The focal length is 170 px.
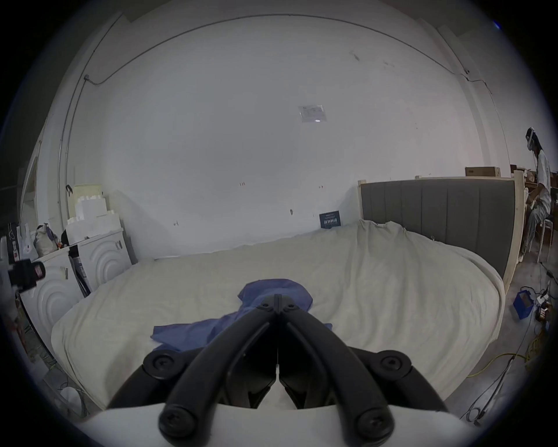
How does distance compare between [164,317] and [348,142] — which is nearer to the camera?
[164,317]

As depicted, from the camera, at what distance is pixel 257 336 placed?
0.064 metres

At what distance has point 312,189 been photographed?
1.286m

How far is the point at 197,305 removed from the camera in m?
0.500

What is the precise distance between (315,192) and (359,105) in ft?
3.282

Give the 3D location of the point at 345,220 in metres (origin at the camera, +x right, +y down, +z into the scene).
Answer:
(0.569, -0.026, 1.346)

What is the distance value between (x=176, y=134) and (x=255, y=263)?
1275 millimetres

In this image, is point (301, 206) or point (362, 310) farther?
point (301, 206)

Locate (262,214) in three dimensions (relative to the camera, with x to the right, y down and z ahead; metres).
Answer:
(-0.130, -0.076, 1.284)

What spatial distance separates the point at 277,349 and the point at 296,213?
1.239 m

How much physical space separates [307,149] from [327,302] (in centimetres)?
115.2

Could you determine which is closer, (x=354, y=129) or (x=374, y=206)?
(x=374, y=206)

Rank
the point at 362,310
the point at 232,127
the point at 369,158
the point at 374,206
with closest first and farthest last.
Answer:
the point at 362,310 → the point at 374,206 → the point at 232,127 → the point at 369,158

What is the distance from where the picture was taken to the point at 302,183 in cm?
127.2

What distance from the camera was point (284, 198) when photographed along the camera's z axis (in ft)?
4.197

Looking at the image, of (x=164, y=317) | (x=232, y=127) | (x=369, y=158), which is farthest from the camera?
(x=369, y=158)

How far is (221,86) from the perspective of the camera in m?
1.066

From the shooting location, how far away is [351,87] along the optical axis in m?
1.145

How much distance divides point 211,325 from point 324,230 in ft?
3.348

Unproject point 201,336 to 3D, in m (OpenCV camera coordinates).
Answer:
(-0.209, 0.305, 0.346)

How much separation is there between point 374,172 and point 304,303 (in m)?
1.368

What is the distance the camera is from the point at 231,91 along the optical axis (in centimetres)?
108.7

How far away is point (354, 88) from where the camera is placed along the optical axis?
45.21 inches
